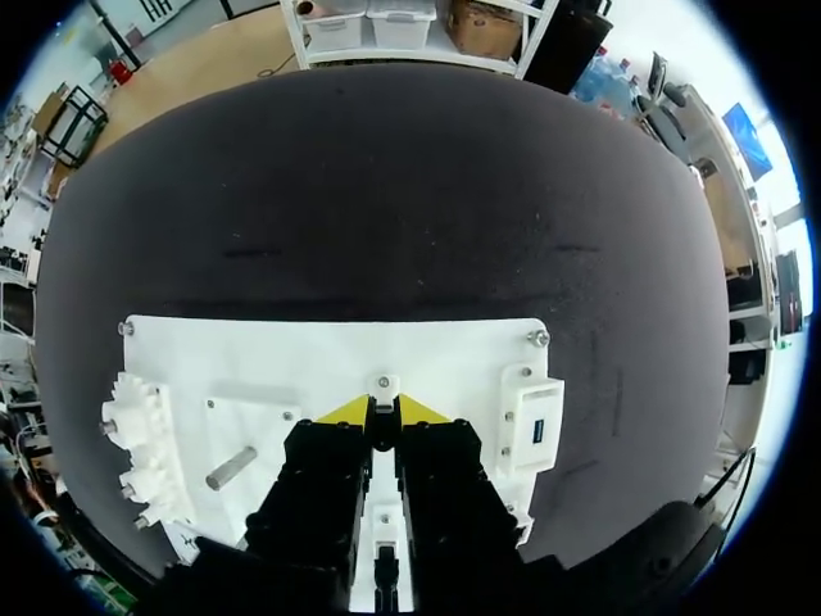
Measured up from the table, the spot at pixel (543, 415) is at three centimetres.
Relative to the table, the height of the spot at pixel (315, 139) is zero centimetres.
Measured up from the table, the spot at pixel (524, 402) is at three centimetres.
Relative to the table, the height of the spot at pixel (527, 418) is three centimetres.
